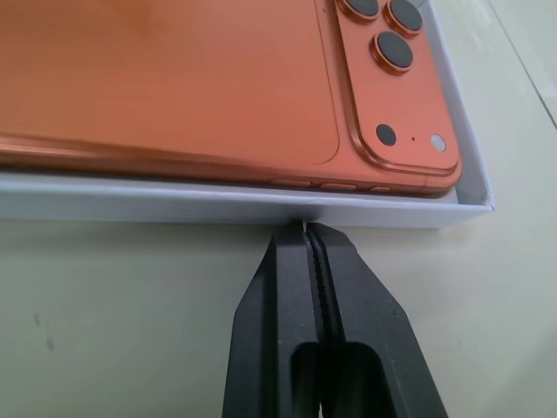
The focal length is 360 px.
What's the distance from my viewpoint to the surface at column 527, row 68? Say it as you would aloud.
twenty-two centimetres
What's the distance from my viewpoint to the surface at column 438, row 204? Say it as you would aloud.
eleven centimetres
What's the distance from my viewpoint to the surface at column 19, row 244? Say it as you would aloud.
eight centimetres
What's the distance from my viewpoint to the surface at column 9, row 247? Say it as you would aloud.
eight centimetres
